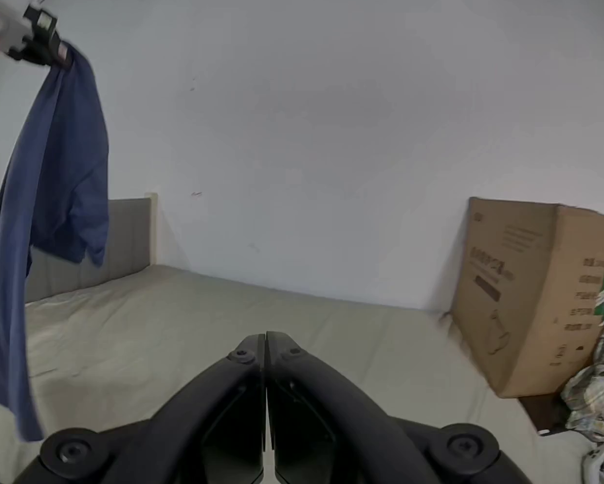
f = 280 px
The real-world distance between the spot at (196, 64) and the spot at (167, 112) is approximately three hundred two millimetres.
Of the spot at (498, 299) and the spot at (324, 326), the more distant from the viewpoint is the spot at (324, 326).
From the viewpoint of this photo, the spot at (207, 160) is one thousand two hundred thirty-one millimetres away.
From the look of it, the spot at (122, 137) is one thousand three hundred twenty millimetres from the camera.
The camera sees the spot at (196, 64) at a depth of one thousand one hundred fifty-two millimetres.
Between the spot at (498, 299) and the spot at (422, 165), the distance is five hundred ninety-seven millimetres.
A string stretched from the spot at (324, 326) to the spot at (207, 160) would measure nine hundred thirteen millimetres.
